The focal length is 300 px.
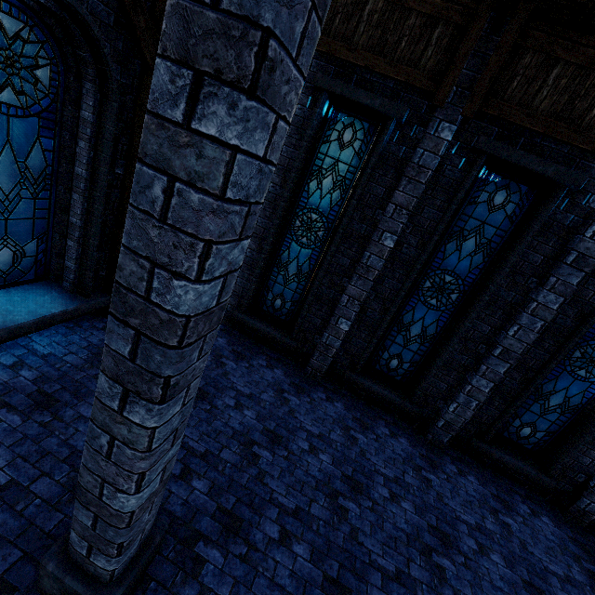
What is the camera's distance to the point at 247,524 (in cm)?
372

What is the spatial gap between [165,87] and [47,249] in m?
5.27

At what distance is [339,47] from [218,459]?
270 inches

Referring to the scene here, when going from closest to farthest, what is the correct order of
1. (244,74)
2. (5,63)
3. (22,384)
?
1. (244,74)
2. (5,63)
3. (22,384)

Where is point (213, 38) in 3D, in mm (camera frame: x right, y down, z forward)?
(-310, -953, 1095)

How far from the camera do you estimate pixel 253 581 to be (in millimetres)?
3250

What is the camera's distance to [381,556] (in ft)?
13.1

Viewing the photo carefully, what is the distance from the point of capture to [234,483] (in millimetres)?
4102

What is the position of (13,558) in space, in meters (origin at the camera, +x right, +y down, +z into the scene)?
(-2.60, 2.39, 2.73)

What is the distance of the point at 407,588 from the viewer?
3781 mm

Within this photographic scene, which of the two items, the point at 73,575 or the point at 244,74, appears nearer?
the point at 244,74

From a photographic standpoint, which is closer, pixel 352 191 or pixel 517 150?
pixel 517 150

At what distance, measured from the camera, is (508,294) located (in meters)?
5.52

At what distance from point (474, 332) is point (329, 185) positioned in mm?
4133

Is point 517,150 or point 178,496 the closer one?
point 178,496

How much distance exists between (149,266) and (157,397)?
0.77m

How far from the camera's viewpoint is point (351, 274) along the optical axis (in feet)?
20.5

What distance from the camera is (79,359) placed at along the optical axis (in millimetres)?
4906

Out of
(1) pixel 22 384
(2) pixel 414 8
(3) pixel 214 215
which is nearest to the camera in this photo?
(3) pixel 214 215

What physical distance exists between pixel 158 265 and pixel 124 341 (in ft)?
1.71

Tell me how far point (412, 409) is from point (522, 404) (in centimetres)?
221

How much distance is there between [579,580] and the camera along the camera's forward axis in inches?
193

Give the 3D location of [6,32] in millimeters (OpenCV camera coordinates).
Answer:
(-3316, -3020, 3385)
